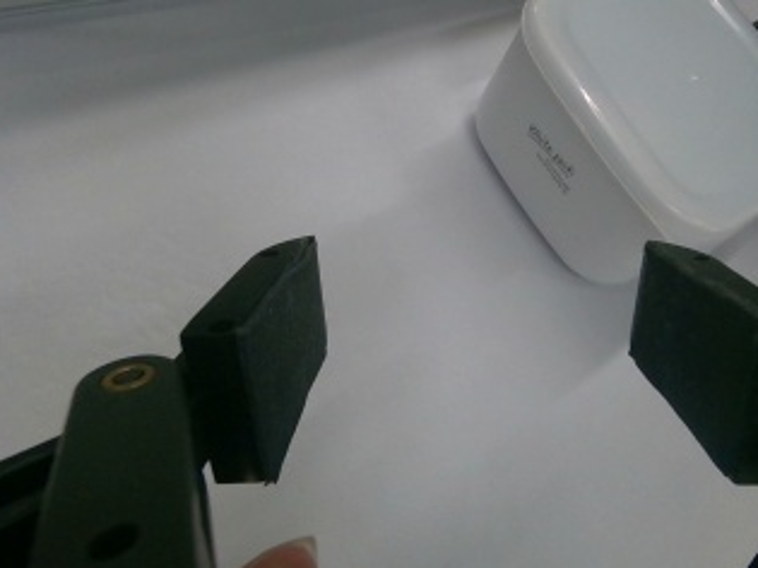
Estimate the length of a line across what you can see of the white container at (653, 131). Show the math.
Real span ≈ 12.9 cm
Edges: (519, 196), (754, 30)
Span in pixels = √((754 - 519)² + (196 - 30)²) = 288 px
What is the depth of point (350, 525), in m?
0.16
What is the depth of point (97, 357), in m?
0.15
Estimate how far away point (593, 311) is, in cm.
22.3
